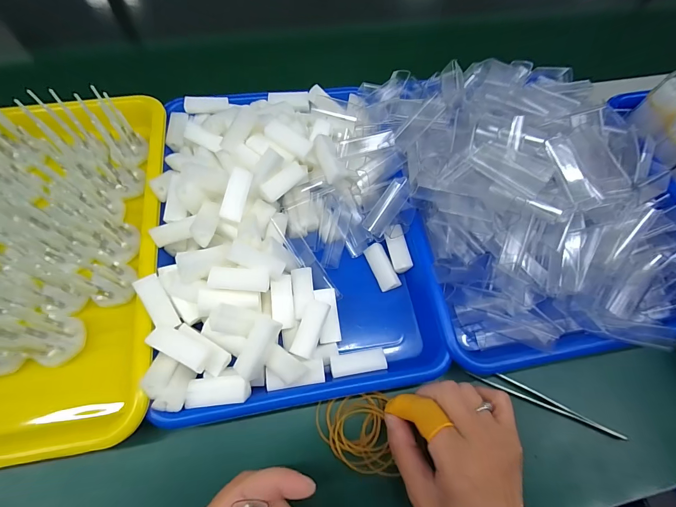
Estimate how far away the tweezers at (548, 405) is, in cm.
28.1
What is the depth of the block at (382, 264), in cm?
31.6
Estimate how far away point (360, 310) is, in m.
0.274
